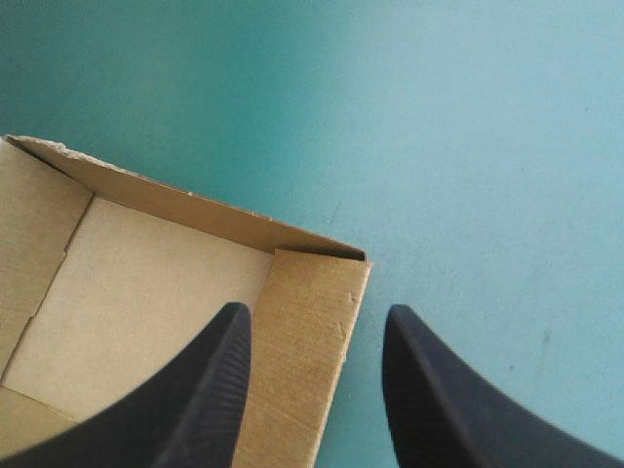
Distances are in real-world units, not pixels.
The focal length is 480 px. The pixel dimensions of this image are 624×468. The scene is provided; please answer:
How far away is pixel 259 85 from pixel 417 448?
0.421 m

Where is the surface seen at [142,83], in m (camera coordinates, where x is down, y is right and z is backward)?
(-0.126, -0.166, -0.478)

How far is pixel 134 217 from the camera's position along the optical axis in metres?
0.432

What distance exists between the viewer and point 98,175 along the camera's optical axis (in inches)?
14.43

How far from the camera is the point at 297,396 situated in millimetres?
300

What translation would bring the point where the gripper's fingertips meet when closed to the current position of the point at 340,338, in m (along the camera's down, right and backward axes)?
(0.046, 0.017, -0.172)

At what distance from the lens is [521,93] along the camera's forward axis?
1.490 feet

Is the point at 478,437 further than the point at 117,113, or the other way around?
the point at 117,113

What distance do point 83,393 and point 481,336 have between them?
1.052 feet

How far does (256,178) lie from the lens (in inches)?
17.34

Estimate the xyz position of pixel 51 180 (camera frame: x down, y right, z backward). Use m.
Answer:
(-0.025, -0.210, -0.394)

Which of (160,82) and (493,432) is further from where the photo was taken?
(160,82)

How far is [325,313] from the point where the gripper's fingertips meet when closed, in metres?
0.194

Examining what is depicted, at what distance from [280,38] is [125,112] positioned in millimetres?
169

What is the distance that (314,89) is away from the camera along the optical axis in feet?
1.528

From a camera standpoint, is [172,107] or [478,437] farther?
[172,107]

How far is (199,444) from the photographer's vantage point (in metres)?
0.073

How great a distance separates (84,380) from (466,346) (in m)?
0.307

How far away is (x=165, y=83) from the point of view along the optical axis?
1.562 feet

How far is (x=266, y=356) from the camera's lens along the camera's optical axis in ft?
1.114

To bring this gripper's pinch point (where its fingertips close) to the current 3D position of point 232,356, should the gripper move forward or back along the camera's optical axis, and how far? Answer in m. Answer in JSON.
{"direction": "back", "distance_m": 0.024}

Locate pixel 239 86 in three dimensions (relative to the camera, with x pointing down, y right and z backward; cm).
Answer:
(-12.2, -7.0, -47.1)

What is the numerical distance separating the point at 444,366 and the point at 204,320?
33.8 centimetres

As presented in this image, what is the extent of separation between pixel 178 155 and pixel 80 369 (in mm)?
199

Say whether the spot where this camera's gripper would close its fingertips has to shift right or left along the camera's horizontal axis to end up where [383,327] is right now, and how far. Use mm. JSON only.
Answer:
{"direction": "right", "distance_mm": 58}
